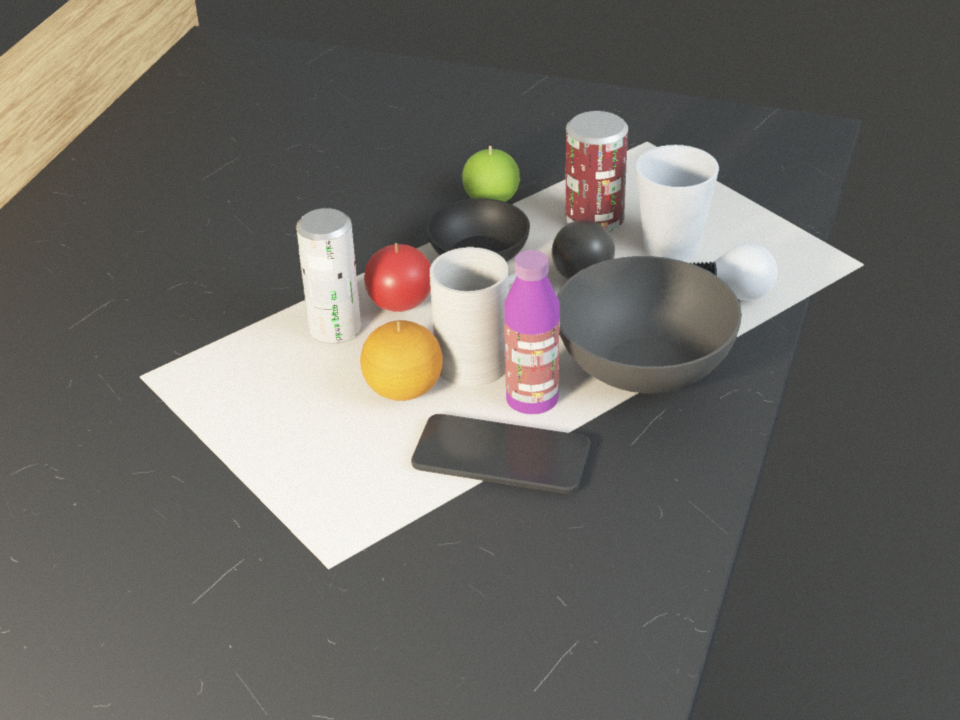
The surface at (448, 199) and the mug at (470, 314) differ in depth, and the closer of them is the mug at (470, 314).
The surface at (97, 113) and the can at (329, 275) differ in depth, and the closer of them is the can at (329, 275).
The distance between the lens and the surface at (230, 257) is 5 feet.
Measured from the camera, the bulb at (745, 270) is 5 feet away.
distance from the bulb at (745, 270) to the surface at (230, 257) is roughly 2 feet
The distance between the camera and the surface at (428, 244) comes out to 5 feet.
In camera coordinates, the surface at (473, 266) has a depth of 5 feet.
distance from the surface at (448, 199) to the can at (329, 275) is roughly 1 foot
